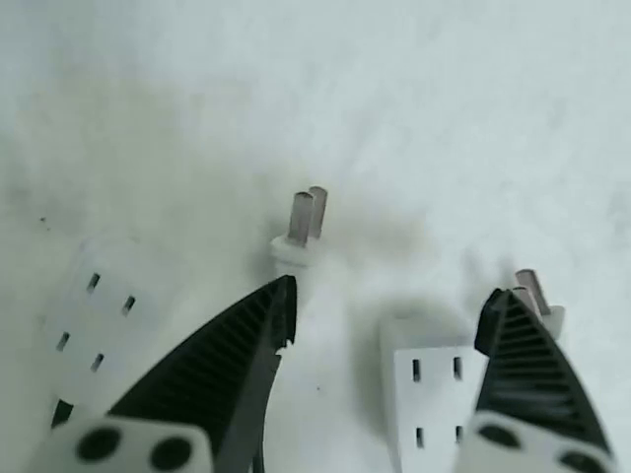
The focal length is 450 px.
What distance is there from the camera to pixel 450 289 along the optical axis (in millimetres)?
149

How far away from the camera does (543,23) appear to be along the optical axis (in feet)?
0.438

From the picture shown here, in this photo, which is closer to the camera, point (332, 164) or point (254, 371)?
point (254, 371)

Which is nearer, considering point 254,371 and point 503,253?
point 254,371

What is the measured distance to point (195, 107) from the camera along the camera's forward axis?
14.3 centimetres

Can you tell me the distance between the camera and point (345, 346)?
0.154 m

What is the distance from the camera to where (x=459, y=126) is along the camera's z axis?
5.49 inches

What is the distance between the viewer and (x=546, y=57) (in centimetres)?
13.5

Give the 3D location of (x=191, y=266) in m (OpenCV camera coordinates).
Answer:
(-0.040, 0.012, 0.152)

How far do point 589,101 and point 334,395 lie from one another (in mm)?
126

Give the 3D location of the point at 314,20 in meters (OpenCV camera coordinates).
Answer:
(0.001, -0.064, 0.136)

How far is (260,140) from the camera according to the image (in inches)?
5.64

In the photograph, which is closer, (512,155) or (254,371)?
(254,371)

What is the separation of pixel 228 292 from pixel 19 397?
0.093 metres

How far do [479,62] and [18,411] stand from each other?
0.668 feet

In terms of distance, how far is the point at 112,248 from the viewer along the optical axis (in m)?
0.153

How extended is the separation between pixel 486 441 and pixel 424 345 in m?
0.067

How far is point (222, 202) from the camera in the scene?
0.484 ft

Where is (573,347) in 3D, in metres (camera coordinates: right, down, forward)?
(0.088, 0.039, 0.151)

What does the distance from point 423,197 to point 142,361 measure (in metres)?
0.112

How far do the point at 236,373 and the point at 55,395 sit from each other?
0.112 meters
